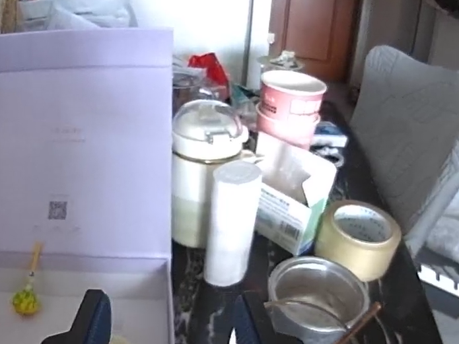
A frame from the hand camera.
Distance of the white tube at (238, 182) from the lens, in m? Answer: ~0.366 meters.
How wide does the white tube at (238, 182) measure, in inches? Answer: ~1.8 inches.
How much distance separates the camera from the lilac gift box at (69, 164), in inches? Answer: ~16.0 inches.
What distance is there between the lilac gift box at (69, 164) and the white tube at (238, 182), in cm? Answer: ~17.1 centimeters.
